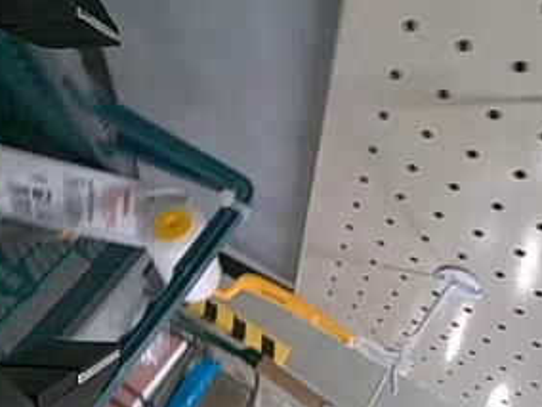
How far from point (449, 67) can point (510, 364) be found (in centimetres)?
27.5

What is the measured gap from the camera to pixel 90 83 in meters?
0.247

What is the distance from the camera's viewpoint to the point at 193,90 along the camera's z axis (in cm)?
38.2

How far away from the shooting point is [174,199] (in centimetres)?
30.8

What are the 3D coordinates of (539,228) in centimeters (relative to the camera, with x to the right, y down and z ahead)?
(16.5, 1.5, 23.7)

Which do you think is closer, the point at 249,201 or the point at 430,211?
the point at 249,201

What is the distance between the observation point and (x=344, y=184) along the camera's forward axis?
309 mm

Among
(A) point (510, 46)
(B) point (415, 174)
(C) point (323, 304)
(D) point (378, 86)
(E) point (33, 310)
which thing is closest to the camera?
(A) point (510, 46)

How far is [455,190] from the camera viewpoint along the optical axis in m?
0.254

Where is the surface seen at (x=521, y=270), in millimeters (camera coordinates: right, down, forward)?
(171, 46, 265)

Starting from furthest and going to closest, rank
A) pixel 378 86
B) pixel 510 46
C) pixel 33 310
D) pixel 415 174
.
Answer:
pixel 33 310 → pixel 415 174 → pixel 378 86 → pixel 510 46

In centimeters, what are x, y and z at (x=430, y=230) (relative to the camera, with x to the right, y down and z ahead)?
(11.5, 1.9, 28.8)

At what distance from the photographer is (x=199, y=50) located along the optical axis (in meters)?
0.345

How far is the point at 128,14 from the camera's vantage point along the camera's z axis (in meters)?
0.366

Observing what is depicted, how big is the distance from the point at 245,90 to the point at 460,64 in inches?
7.36

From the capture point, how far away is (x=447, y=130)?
23.0cm

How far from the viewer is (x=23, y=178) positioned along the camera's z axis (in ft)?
1.053

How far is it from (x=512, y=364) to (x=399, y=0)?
0.314 metres

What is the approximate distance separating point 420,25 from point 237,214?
13.4cm

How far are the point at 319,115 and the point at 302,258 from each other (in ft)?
0.513

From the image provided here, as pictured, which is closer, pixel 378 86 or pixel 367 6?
pixel 367 6

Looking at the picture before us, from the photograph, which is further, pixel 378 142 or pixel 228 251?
pixel 228 251

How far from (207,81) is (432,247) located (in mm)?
233
